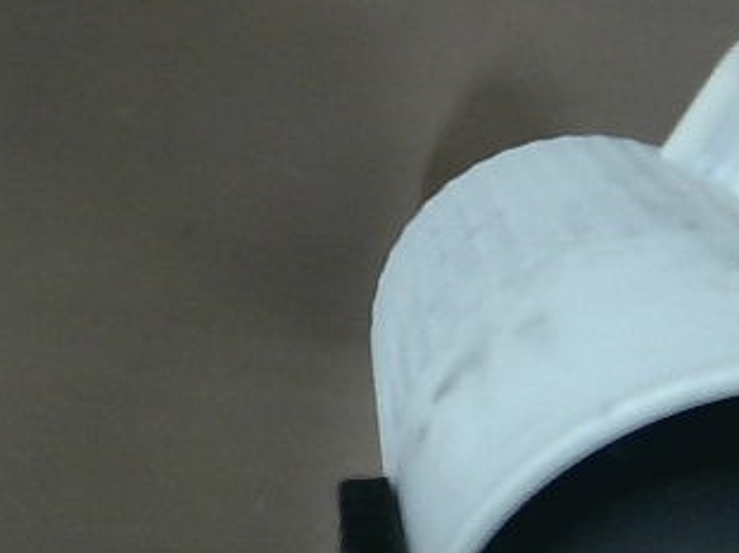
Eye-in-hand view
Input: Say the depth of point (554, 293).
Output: around 0.150 m
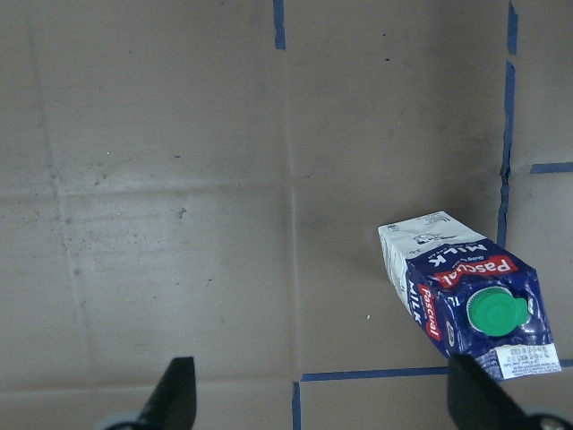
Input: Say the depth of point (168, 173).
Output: around 0.449 m
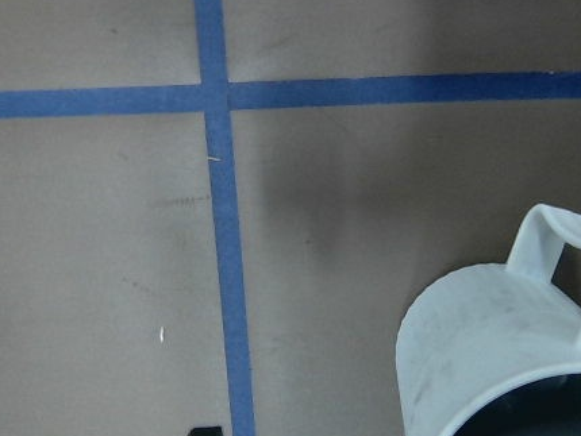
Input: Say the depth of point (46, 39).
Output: around 0.238 m
